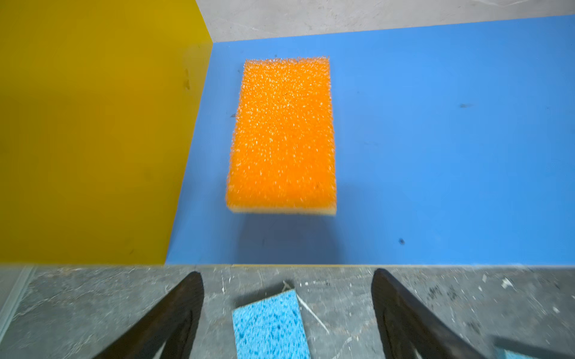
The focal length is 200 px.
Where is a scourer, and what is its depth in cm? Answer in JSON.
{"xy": [282, 157], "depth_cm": 13.4}
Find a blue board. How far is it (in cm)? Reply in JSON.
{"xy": [454, 100], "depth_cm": 15.9}
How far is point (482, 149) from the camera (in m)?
0.142
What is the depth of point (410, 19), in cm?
35.3
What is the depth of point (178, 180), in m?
0.147
